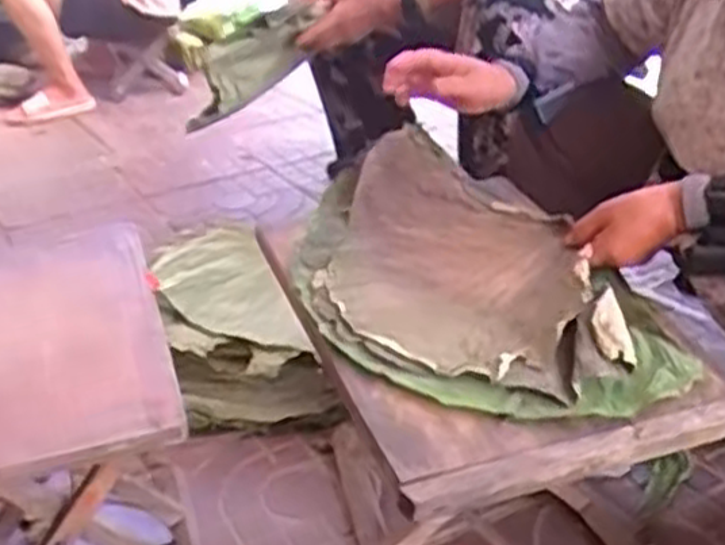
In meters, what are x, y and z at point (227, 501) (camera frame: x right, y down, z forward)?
(-0.172, 0.293, 1.187)

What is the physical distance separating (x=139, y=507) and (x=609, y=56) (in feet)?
2.530

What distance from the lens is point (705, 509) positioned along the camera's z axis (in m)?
1.133

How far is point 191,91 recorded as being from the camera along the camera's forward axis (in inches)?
104.40

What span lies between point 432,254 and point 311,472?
0.361m

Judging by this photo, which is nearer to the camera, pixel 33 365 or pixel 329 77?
pixel 33 365

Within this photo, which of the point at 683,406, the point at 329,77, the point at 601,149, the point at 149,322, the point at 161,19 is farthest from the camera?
the point at 161,19

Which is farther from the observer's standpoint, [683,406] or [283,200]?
[283,200]

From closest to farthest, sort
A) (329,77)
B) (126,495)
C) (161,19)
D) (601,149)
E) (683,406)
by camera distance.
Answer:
(683,406), (126,495), (601,149), (329,77), (161,19)

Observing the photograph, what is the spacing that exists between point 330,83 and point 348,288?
99.2cm

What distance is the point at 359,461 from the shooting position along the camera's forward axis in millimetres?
1194

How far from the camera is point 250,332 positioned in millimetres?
1346

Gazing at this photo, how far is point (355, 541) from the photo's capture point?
3.566 feet

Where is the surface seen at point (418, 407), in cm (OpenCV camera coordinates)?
(4.8, 11.5, 79.9)

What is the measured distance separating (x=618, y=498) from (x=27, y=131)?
175.7cm

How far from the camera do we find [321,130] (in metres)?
2.187

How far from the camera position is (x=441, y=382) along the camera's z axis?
2.711 ft

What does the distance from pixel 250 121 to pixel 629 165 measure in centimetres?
107.8

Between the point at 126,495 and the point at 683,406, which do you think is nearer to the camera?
the point at 683,406

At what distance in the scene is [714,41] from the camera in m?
1.001

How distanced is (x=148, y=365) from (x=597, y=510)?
0.564 m

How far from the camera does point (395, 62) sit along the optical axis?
101.2 cm

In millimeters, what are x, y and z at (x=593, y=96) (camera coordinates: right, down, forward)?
(281, -214, 1169)
